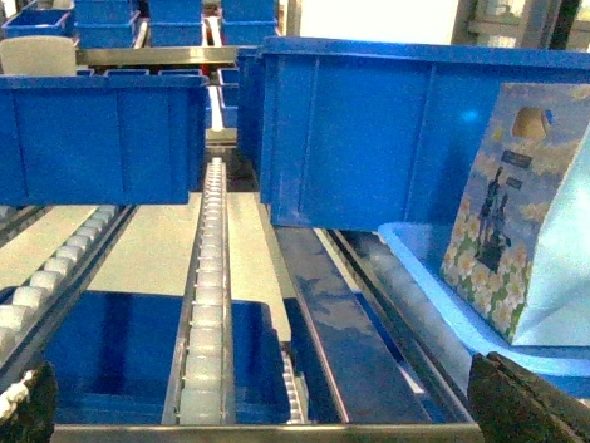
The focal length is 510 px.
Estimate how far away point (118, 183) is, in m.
0.68
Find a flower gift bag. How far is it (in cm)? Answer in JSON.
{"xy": [529, 257], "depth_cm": 29.6}
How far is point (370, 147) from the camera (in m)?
0.46
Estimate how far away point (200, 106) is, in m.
0.69
